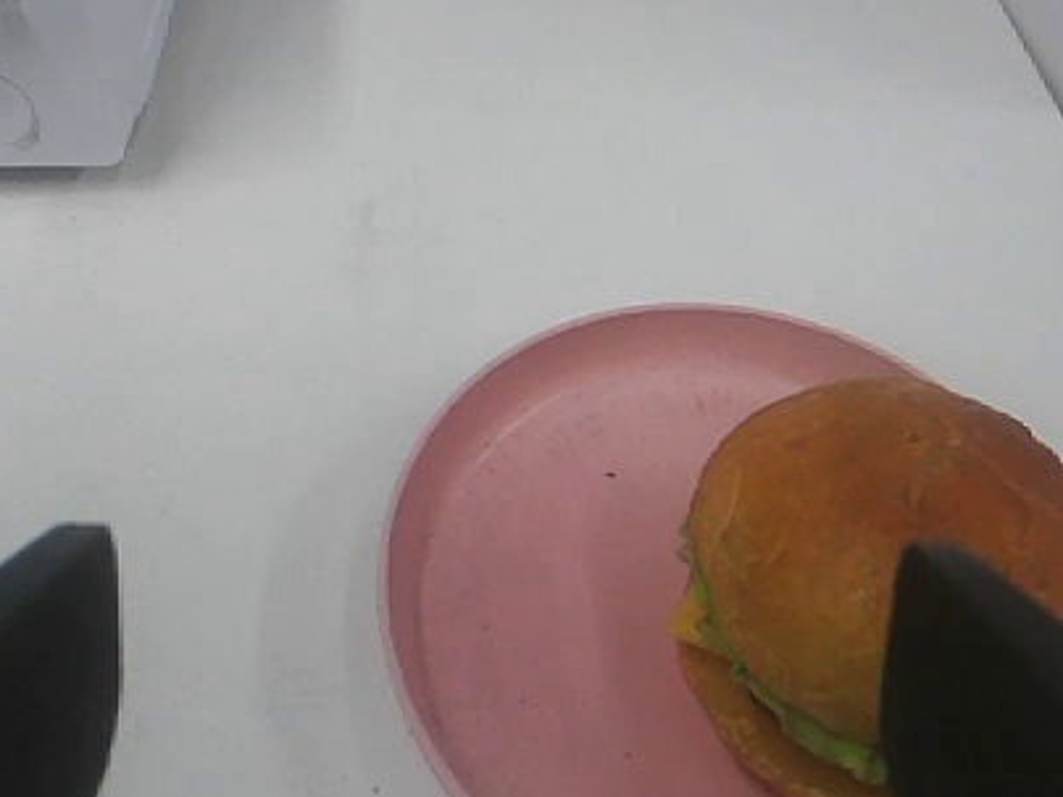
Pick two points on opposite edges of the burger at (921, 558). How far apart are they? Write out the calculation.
Real span: about 11.4 cm
Edges: (706, 714), (1058, 460)
Apparent span = sqrt((1058 - 706)^2 + (714 - 460)^2) = 434 px
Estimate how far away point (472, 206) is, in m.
0.531
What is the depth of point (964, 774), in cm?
10.2
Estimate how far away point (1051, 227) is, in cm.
53.4
